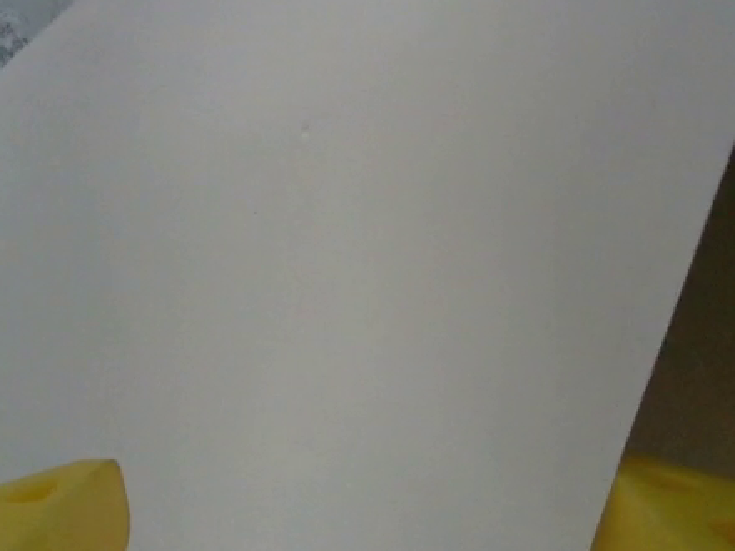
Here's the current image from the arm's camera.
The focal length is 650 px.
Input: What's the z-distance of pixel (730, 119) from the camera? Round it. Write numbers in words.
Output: thirteen centimetres
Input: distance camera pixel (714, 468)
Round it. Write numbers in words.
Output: fourteen centimetres
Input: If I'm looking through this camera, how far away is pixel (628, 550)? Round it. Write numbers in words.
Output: eight centimetres
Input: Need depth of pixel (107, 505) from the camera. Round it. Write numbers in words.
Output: nine centimetres
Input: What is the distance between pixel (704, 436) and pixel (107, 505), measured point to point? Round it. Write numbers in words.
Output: twelve centimetres
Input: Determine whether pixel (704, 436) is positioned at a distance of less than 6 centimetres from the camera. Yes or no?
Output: no
